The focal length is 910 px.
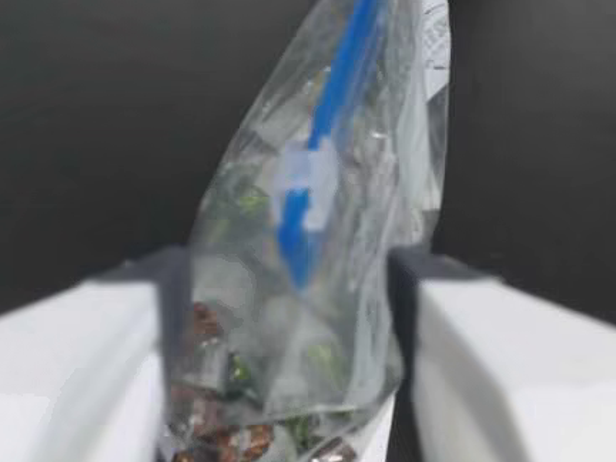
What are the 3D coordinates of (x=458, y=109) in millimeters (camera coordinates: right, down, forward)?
(67, -54, 406)

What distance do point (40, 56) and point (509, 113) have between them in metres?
0.208

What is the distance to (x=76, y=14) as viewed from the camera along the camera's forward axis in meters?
0.409

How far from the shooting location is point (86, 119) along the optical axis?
370mm

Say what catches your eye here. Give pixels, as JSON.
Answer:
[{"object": "bag", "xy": [291, 350]}]

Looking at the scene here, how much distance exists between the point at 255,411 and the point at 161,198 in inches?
4.79

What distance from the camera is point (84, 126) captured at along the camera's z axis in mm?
367

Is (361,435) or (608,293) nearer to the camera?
(361,435)

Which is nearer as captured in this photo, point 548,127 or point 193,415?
point 193,415

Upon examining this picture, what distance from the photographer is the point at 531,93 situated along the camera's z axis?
41.9cm

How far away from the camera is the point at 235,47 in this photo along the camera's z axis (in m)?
0.409

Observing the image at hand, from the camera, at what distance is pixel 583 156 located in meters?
0.397

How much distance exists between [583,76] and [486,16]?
56 millimetres

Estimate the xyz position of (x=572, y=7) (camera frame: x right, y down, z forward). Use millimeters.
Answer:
(135, -114, 465)

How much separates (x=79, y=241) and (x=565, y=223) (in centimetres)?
19.2

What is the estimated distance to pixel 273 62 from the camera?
16.02 inches

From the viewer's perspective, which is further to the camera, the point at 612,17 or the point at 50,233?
the point at 612,17

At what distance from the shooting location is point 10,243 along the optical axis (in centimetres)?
32.7
